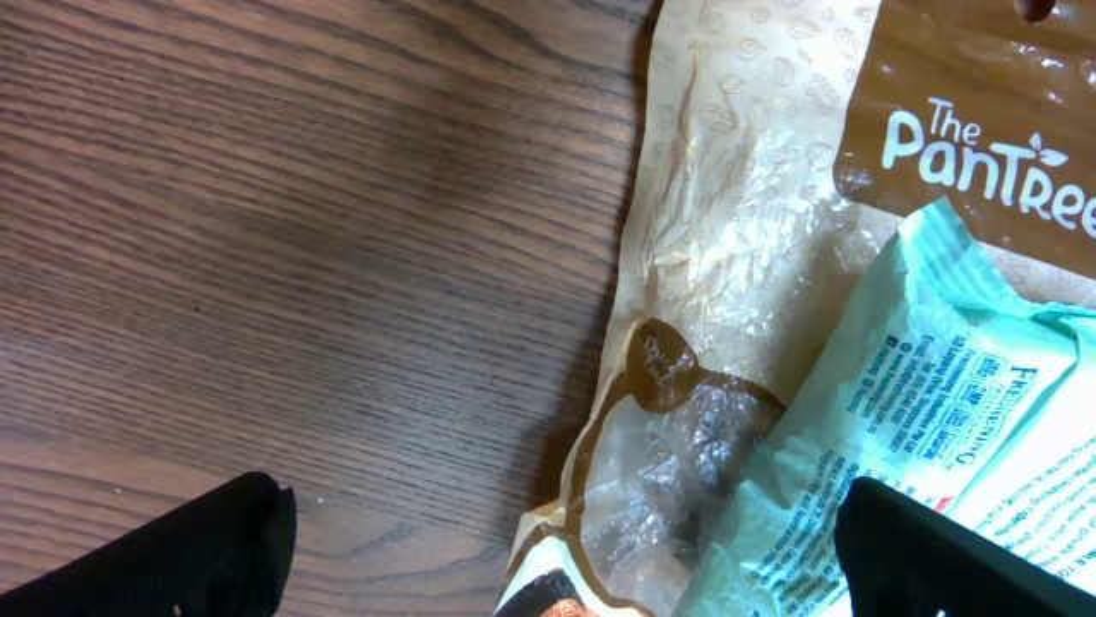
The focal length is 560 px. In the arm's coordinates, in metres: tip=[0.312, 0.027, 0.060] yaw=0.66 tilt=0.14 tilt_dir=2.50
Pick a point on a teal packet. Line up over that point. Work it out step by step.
Teal packet: at (959, 412)
Where the gripper would land: (556, 349)
Offset right in the picture ≈ 0.069 m
Offset up in the picture ≈ 0.017 m (as if seen from straight overhead; perspective puts the point's pixel below the landing spot)
Picture right, in the arm's axes = (cos(yaw), sin(yaw)) = (cos(0.66), sin(0.66)) = (0.790, 0.613)
Picture up, in the arm's axes = (-sin(yaw), cos(yaw)) = (-0.613, 0.790)
Move = offset right · picture right + offset up · picture up = 0.069 · (0.790, 0.613) + 0.017 · (-0.613, 0.790) = (0.044, 0.056) m
Goal = tip + move = (0.312, 0.027) + (0.044, 0.056) = (0.356, 0.083) m
Distance to move = √(0.044² + 0.056²) = 0.071 m
Lined up already (within 0.02 m)? 0.071 ≥ 0.02, so no
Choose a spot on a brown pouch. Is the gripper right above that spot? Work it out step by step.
Brown pouch: at (737, 257)
Where the gripper would land: (556, 349)
Offset right in the picture ≈ 0.040 m
Offset up in the picture ≈ 0.035 m
Picture right, in the arm's axes = (cos(yaw), sin(yaw)) = (cos(0.66), sin(0.66)) = (0.790, 0.613)
Picture up, in the arm's axes = (-sin(yaw), cos(yaw)) = (-0.613, 0.790)
Move = offset right · picture right + offset up · picture up = 0.040 · (0.790, 0.613) + 0.035 · (-0.613, 0.790) = (0.010, 0.052) m
Goal = tip + move = (0.312, 0.027) + (0.010, 0.052) = (0.322, 0.079) m
Distance to move = √(0.010² + 0.052²) = 0.053 m
Lined up (within 0.02 m)? 0.053 ≥ 0.02, so no
